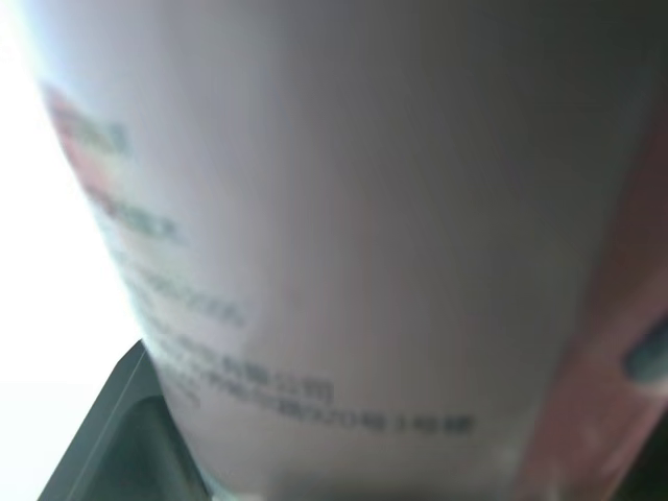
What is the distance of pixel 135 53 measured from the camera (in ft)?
0.188

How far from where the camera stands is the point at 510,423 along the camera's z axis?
0.224 feet

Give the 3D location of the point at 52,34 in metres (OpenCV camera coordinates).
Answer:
(-0.044, -0.033, 0.063)

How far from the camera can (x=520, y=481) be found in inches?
2.82

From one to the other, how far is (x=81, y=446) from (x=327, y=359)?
4.2 centimetres

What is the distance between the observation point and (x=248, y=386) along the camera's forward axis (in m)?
0.068

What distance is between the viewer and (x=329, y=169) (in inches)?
2.16

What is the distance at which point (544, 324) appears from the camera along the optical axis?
6.7 centimetres

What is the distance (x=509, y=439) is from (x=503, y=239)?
36 mm

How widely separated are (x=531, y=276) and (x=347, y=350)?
3.0cm

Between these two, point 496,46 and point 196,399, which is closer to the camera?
point 496,46

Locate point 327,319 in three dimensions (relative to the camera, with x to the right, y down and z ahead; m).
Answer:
(-0.001, 0.010, 0.060)

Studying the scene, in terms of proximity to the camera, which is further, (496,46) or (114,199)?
(114,199)

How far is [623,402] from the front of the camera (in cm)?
6.4

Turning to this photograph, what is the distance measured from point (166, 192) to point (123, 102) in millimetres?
15

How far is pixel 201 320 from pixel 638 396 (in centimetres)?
7.0

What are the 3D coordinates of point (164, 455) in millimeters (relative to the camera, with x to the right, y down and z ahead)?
(-33, 40, 78)

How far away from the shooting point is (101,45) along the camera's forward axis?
6.0cm

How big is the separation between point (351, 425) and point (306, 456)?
0.011m

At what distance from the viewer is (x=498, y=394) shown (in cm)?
6.7
